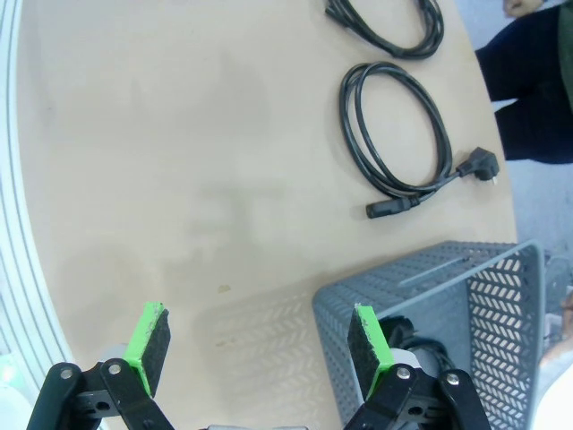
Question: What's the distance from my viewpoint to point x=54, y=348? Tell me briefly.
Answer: In this image, the depth of point x=54, y=348 is roughly 0.275 meters.

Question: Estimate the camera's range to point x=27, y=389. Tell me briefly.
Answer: The camera is separated from point x=27, y=389 by 0.265 meters.

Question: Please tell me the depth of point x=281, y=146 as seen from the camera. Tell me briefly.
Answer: Point x=281, y=146 appears at a camera distance of 0.320 meters.

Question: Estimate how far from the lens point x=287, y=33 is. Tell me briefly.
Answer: The camera sees point x=287, y=33 at a depth of 0.315 meters.

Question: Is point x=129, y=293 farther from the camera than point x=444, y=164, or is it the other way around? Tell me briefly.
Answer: Of point x=129, y=293 and point x=444, y=164, the more distant from the viewpoint is point x=444, y=164.

